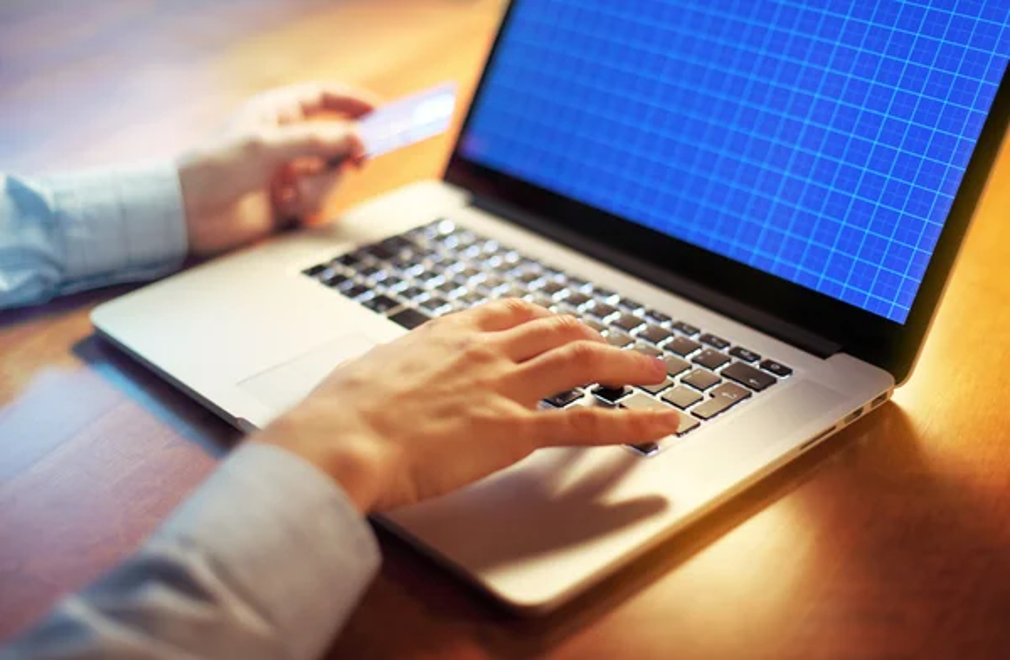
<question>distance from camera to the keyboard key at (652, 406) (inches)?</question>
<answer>28.2 in.</answer>
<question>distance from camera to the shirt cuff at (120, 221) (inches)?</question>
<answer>33.4 in.</answer>
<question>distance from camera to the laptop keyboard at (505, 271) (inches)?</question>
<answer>32.7 in.</answer>
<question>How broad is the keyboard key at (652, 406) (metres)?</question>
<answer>0.030 m.</answer>
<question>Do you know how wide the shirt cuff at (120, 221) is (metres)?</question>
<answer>0.063 m.</answer>
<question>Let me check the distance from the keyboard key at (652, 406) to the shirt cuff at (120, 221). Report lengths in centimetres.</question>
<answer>29.9 cm.</answer>
